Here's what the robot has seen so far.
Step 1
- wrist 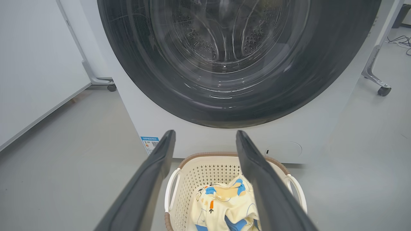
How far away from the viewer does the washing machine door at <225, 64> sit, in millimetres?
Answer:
About 381 millimeters from the camera.
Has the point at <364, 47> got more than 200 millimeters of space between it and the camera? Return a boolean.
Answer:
True
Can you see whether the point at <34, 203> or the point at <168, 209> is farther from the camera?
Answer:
The point at <34, 203> is further.
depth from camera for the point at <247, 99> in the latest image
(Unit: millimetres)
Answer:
362 millimeters.
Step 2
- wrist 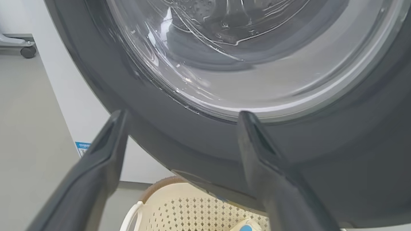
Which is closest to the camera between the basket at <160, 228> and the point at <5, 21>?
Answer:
Pretty sure it's the basket at <160, 228>.
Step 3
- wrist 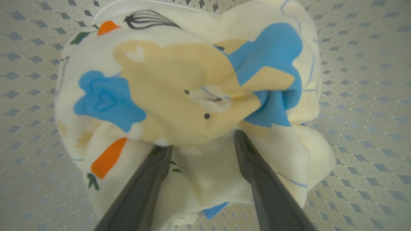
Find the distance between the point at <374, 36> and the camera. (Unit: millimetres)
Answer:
I'd estimate 164 millimeters.
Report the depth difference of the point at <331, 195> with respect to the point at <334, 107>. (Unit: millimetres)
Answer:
by 34 millimeters
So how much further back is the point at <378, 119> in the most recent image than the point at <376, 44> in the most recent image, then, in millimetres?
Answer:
The gap is 26 millimeters.
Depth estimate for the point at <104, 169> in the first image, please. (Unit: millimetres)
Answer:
Approximately 602 millimeters.
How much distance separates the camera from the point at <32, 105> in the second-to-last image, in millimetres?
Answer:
About 853 millimeters from the camera.
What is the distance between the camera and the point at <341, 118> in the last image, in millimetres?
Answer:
188 millimeters.
